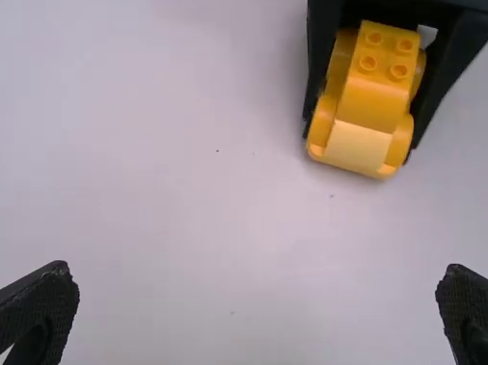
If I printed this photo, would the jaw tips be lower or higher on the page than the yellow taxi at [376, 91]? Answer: Lower
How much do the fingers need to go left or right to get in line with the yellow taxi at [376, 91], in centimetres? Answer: Right by 6.2 centimetres
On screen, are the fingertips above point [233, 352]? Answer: Yes
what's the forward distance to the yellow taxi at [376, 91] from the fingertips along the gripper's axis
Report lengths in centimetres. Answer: 11.5 centimetres
